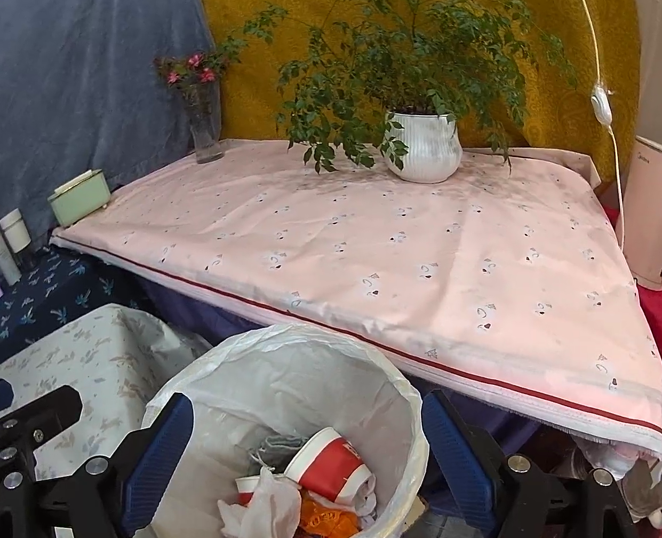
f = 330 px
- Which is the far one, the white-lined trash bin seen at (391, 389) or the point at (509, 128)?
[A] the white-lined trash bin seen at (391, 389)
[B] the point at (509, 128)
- B
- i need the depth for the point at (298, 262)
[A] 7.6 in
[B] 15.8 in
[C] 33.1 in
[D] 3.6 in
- B
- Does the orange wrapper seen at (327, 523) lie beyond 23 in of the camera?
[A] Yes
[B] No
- B
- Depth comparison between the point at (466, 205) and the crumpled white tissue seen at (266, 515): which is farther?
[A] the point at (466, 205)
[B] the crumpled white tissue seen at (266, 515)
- A
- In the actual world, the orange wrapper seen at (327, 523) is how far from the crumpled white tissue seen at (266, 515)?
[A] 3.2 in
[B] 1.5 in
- A
